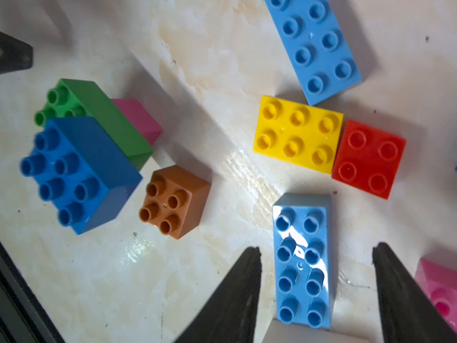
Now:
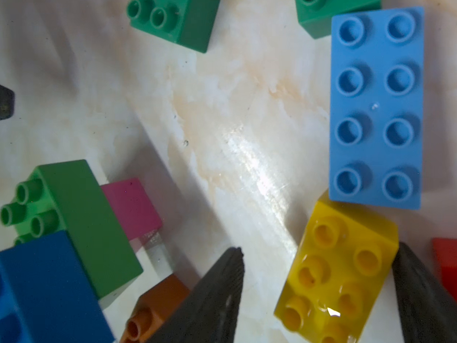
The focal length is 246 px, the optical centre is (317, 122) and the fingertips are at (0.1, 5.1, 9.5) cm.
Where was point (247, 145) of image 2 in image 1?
[222, 52]
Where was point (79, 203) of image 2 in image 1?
[98, 105]
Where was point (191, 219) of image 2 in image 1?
[185, 119]
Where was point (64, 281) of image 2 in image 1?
[102, 144]
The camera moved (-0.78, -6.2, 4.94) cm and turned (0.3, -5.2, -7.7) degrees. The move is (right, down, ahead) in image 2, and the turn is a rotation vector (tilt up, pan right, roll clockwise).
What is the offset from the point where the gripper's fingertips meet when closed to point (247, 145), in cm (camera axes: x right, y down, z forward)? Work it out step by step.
In image 1: (222, 52)
Lens distortion: small, but non-square pixels can throw off triangulation
Depth by eye ~ 12.4 cm
Right of the camera = (x - centre x) * depth / focal length = (247 - 317) * 12.4 / 246 = -3.5 cm
Down from the camera = (y - centre y) * depth / focal length = (145 - 122) * 12.4 / 246 = 1.2 cm
Offset = (right, down, depth) - fingertips = (-3.5, 1.2, 12.4) - (0.1, 5.1, 9.5) = (-3.6, -3.9, 2.9) cm
Would closing now pinch that exact spot? no
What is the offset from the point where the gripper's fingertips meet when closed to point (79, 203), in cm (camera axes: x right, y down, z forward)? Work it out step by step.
In image 1: (98, 105)
Lens distortion: small
Without the rotation = (98, 105) rotated by (-0.3, 5.2, 7.7) degrees = (139, 82)
Disparity in y = 82 - 203 = -121 px
Pixels from centre = 82 - 122 = -40 px
Depth = (focal length * move down - pixels from centre * move ahead) / disparity = (246 * (-6.2) - (-40) * 4.94) / (-121) = (-1525.2 - (-197.6)) / (-121) = -1327.6 / (-121) = 11.0 cm
Right of the camera ~ -10.7 cm
Down from the camera ~ 3.4 cm
Offset = (right, down, depth) - fingertips = (-10.7, 3.4, 11.0) - (0.1, 5.1, 9.5) = (-10.8, -1.7, 1.5) cm
Would closing now pinch that exact spot? no
